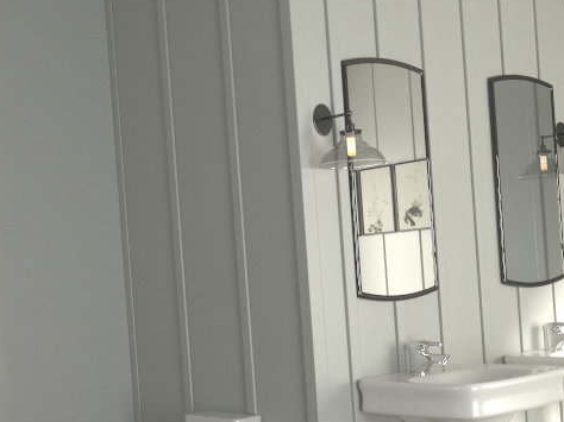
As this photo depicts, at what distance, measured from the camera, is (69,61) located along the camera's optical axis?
14.4 feet

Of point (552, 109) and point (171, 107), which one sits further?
point (552, 109)

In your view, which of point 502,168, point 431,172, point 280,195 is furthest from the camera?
point 502,168

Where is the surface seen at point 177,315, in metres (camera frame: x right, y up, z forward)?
(-0.41, -0.42, 4.17)

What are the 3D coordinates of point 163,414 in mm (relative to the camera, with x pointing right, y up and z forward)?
(-482, -828, 4260)

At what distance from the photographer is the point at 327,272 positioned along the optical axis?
3613mm

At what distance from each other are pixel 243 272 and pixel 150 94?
0.91 meters

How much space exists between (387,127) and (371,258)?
487 millimetres

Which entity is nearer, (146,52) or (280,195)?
(280,195)

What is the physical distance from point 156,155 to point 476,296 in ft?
4.57

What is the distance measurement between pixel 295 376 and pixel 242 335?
320 millimetres

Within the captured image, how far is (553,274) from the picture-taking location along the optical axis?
14.5ft

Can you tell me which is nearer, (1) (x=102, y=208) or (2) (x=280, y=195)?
(2) (x=280, y=195)

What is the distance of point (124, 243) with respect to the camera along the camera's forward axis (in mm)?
4453

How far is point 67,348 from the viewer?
4.25 m

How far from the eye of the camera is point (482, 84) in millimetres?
4234

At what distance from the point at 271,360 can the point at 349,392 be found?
0.99 ft

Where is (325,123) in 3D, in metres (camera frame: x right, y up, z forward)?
(0.15, 0.30, 3.66)

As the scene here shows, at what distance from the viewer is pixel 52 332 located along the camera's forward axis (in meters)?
4.22

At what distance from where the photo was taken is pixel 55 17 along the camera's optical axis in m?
4.37

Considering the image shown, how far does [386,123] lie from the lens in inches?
151

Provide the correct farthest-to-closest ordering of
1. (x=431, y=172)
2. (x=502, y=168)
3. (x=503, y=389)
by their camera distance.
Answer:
(x=502, y=168)
(x=431, y=172)
(x=503, y=389)

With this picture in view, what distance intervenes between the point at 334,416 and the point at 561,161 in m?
1.69
